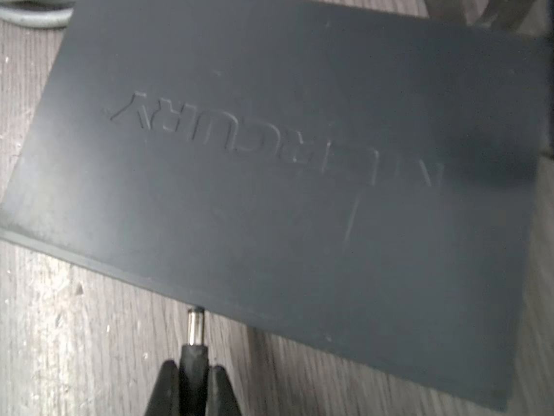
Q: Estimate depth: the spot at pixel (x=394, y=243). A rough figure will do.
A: 4 inches.
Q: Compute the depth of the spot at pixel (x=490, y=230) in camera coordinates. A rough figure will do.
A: 4 inches.
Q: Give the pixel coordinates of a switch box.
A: (x=289, y=181)
